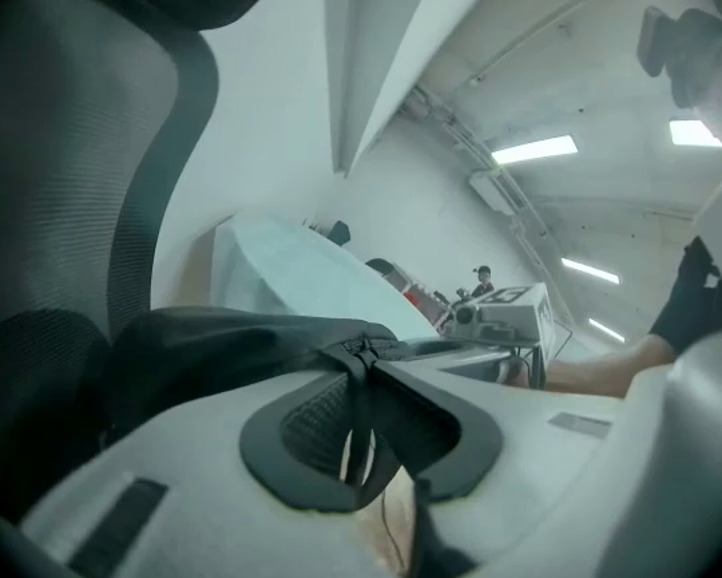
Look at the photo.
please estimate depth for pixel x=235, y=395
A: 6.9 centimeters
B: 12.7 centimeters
A: 6.9 centimeters
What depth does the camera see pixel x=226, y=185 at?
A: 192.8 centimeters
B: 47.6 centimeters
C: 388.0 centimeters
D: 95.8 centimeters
B: 47.6 centimeters
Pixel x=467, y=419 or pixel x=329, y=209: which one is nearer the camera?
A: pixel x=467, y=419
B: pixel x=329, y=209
A: pixel x=467, y=419
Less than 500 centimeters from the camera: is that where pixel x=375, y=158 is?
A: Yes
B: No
A: Yes
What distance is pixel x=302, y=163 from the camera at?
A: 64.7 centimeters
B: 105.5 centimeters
B: 105.5 centimeters
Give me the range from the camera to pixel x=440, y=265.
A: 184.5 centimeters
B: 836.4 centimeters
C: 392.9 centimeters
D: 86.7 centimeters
C: 392.9 centimeters
